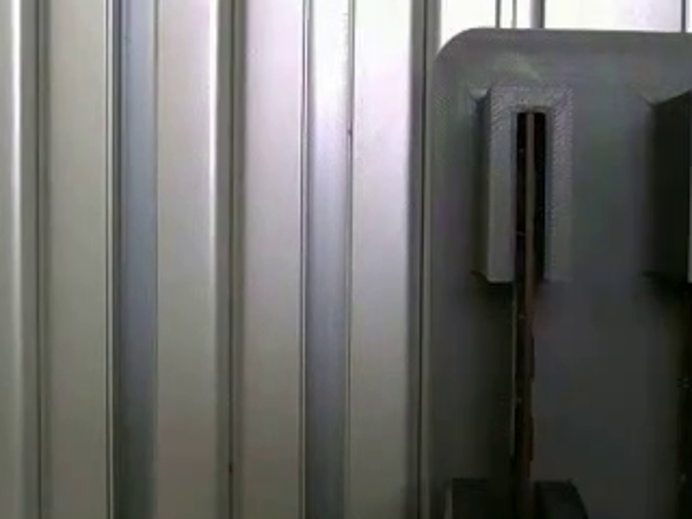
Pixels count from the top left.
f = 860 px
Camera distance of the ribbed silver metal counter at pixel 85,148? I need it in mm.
Around 179 millimetres.

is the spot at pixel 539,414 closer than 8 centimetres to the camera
No.

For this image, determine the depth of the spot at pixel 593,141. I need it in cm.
Around 16.6 centimetres.

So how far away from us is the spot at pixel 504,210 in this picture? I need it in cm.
Around 15.1 centimetres.

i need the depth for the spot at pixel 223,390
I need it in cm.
Around 17.9 centimetres.

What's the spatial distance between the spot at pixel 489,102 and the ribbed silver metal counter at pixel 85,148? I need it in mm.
Around 82 millimetres.

